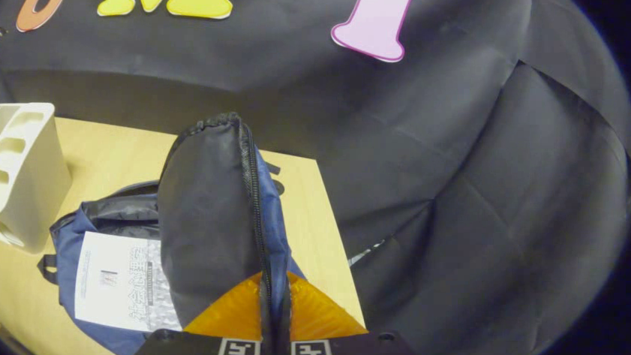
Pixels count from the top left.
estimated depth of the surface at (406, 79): 21 inches
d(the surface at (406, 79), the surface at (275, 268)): 23 inches
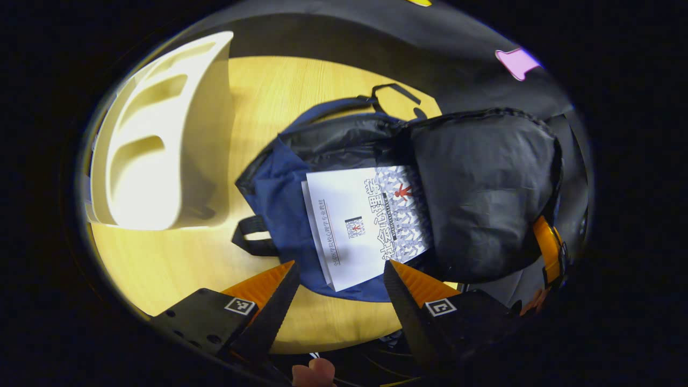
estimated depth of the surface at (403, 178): 10 inches
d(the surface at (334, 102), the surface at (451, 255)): 14 inches
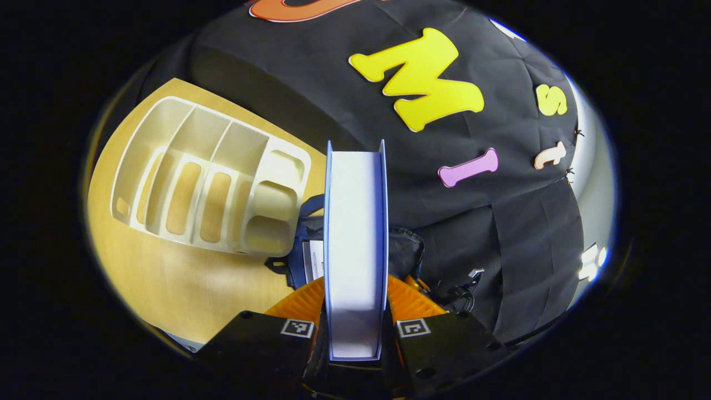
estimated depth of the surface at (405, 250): 18 inches
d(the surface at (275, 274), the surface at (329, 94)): 22 inches
